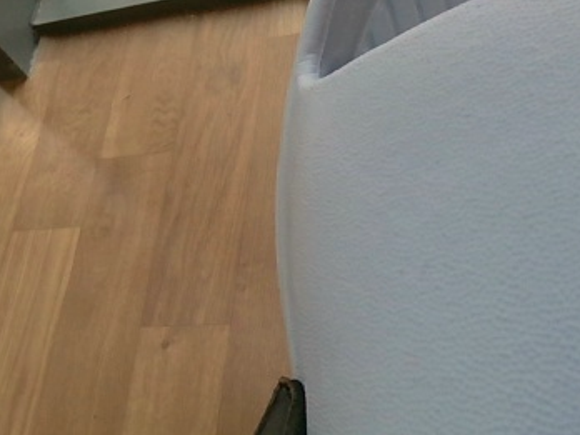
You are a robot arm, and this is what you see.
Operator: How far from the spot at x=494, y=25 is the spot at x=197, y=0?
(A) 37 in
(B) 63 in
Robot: (A)
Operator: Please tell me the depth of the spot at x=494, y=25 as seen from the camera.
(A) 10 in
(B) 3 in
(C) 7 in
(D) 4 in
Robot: (B)
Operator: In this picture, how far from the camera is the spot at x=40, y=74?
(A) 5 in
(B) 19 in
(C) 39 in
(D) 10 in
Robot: (C)
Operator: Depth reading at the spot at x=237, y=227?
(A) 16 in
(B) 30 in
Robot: (B)
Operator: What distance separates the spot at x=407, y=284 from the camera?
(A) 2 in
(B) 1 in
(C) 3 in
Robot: (C)
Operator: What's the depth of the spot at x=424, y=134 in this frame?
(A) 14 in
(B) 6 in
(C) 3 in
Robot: (C)
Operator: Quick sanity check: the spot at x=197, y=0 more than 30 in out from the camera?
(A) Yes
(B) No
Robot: (A)
